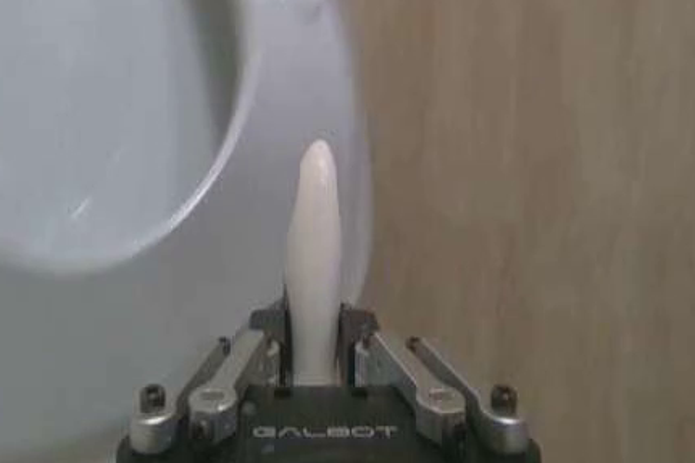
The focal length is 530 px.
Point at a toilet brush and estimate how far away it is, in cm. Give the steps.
Position in the image: (313, 236)
Edges: (286, 262), (341, 262)
Apparent size = 341 - 286 = 55 px
Actual size ~ 1.9 cm
Distance = focal length * actual size / apparent size = 530 * 1.9 / 55 = 18.3 cm
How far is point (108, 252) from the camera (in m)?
0.236
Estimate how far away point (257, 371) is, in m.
0.150
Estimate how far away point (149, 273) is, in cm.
25.0
